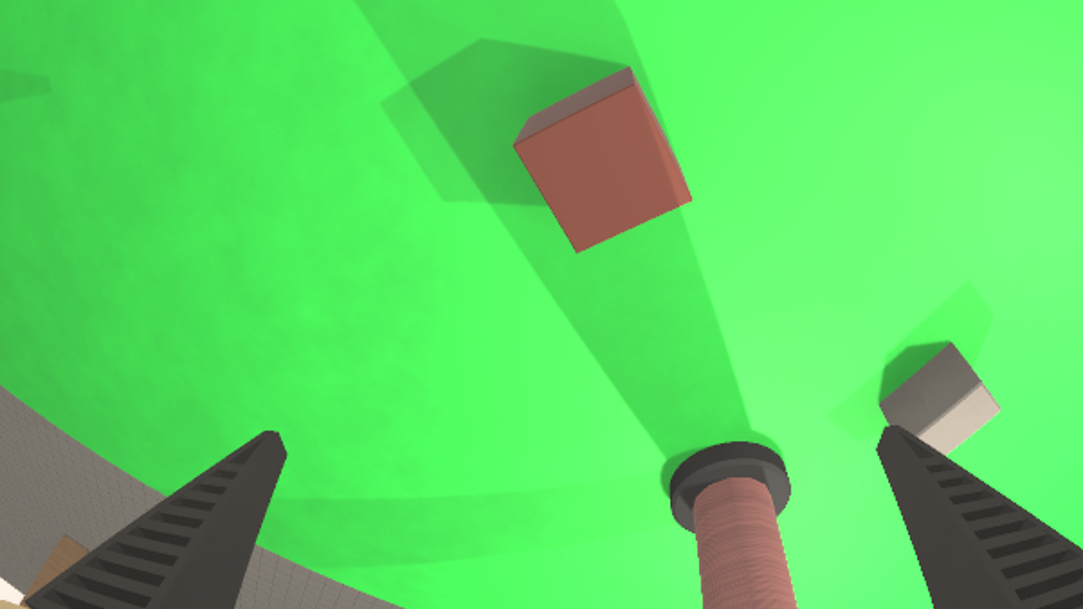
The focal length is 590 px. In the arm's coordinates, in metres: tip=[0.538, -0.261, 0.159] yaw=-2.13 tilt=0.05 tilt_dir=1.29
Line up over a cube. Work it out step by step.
Cube: at (602, 161)
Going straight down, the gripper lands at: (598, 160)
Error right in the picture ≈ 0.003 m
Error up in the picture ≈ -0.001 m
Picture right, in the arm's axes = (cos(yaw), sin(yaw)) = (cos(-2.13), sin(-2.13)) = (-0.531, -0.848)
Picture up, in the arm's axes = (-sin(yaw), cos(yaw)) = (0.848, -0.531)
Move = error right · picture right + error up · picture up = 0.003 · (-0.531, -0.848) + (-0.001) · (0.848, -0.531) = (-0.002, -0.002) m
New position = tip + move = (0.538, -0.261) + (-0.002, -0.002) = (0.536, -0.263) m
Length of the move = √((-0.002)² + (-0.002)²) = 0.003 m
Lined up before the move (within 0.02 m)? 0.003 < 0.02, so yes
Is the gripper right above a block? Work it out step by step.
Block: at (941, 402)
Going straight down, the gripper lands at: (598, 160)
Error right in the picture ≈ 0.222 m
Error up in the picture ≈ -0.150 m
Picture right, in the arm's axes = (cos(yaw), sin(yaw)) = (cos(-2.13), sin(-2.13)) = (-0.531, -0.848)
Picture up, in the arm's axes = (-sin(yaw), cos(yaw)) = (0.848, -0.531)
Move = error right · picture right + error up · picture up = 0.222 · (-0.531, -0.848) + (-0.150) · (0.848, -0.531) = (-0.245, -0.109) m
New position = tip + move = (0.538, -0.261) + (-0.245, -0.109) = (0.293, -0.370) m
Length of the move = √((-0.245)² + (-0.109)²) = 0.268 m
Lined up (within 0.02 m)? 0.268 ≥ 0.02, so no
